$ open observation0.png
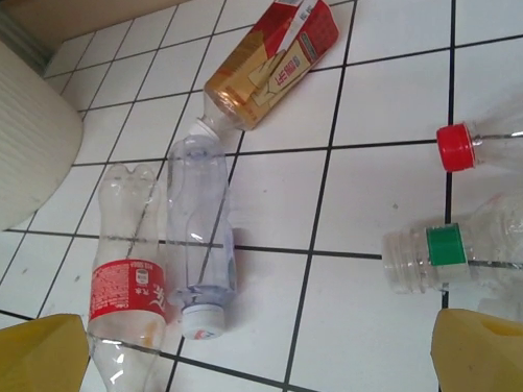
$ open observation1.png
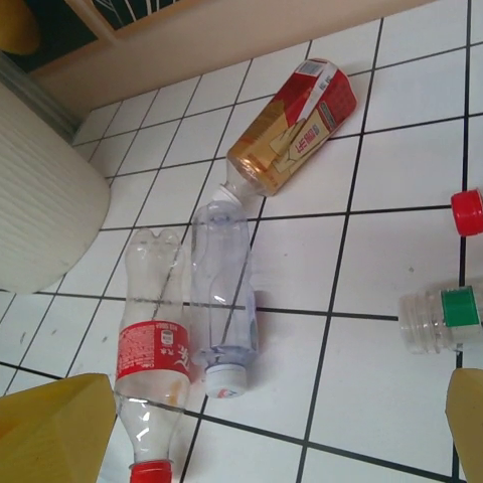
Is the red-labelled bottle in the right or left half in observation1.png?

left

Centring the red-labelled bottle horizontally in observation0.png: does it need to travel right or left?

right

